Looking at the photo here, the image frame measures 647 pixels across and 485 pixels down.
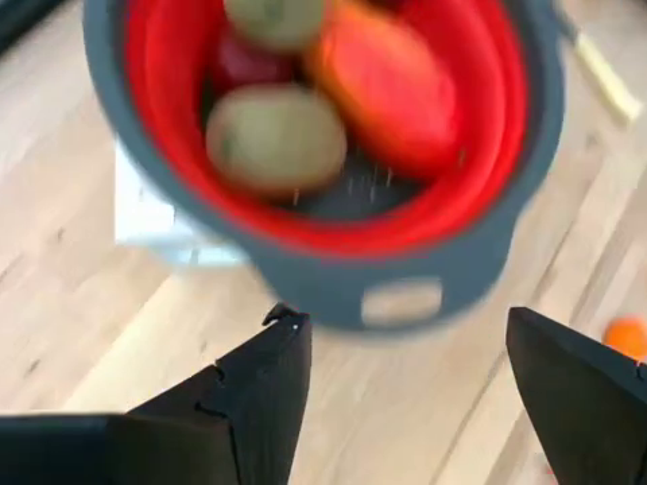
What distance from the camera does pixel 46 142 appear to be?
36.7cm

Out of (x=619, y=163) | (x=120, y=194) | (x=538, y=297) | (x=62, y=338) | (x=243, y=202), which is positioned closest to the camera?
(x=243, y=202)

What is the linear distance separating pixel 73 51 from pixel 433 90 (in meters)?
0.323

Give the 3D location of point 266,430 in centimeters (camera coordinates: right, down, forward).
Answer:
(-0.9, 3.2, 7.4)

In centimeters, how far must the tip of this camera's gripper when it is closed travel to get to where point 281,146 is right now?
10.4

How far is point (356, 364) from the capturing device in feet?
1.226

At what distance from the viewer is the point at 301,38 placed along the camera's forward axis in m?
0.191

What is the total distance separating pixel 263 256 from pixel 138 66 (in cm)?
9.1

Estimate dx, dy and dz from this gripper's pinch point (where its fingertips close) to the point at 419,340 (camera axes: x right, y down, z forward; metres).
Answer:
(0.066, 0.068, 0.278)

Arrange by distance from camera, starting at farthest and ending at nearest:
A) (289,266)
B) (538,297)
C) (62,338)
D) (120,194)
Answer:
(538,297), (62,338), (120,194), (289,266)

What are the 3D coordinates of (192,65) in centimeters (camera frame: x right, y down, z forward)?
(-6.0, -8.2, 20.9)

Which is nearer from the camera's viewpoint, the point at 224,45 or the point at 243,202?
the point at 243,202

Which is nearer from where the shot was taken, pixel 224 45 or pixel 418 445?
pixel 224 45

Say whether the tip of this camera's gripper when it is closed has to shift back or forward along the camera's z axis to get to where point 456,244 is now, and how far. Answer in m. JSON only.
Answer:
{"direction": "forward", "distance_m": 0.064}

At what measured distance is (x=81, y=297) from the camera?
1.152 feet

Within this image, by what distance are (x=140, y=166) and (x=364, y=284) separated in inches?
3.54

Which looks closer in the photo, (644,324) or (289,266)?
(289,266)

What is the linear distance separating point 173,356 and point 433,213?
246 mm

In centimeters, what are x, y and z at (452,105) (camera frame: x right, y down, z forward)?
(6.5, -6.8, 21.3)

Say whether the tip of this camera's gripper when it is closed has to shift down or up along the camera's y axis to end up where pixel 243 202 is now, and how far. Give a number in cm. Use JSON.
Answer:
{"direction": "up", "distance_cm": 3.6}

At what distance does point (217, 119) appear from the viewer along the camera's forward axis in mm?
192

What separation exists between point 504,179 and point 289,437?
159 millimetres

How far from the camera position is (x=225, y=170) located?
189 mm

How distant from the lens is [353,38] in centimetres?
20.9

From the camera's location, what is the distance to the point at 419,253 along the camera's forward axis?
0.558ft

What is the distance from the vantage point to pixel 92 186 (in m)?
0.366

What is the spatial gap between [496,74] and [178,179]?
0.552ft
